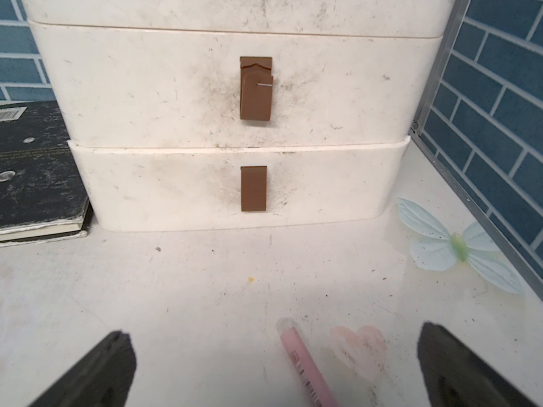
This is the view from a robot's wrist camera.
Q1. tcp to the black book located at 1,192 along the approach axis, how far
[m]
A1. approx. 0.16 m

Q2. what's the side-to-side gap from the fingers to the black book located at 1,192
[m]
A2. left: 0.23 m

